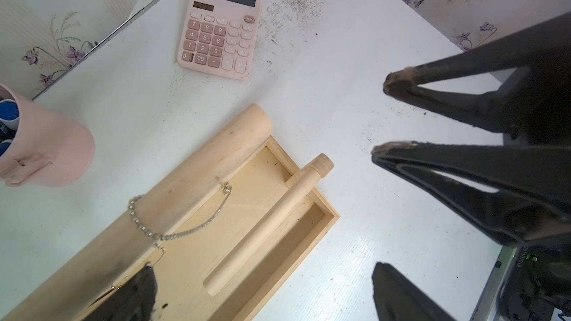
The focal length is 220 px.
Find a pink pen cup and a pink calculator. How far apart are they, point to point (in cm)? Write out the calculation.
Pink pen cup: pixel (47, 157), depth ≈ 25.0 cm
Pink calculator: pixel (223, 6), depth ≈ 37.0 cm
Offset across the image ≈ 28.9 cm
Depth offset = 37.0 - 25.0 = 12.0 cm
Straight-line distance = √(offset across the image² + depth offset²) = √(28.9² + 12.0²) = 31.3 cm
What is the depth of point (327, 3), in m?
0.433
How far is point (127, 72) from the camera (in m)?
0.357
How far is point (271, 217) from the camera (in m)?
0.194
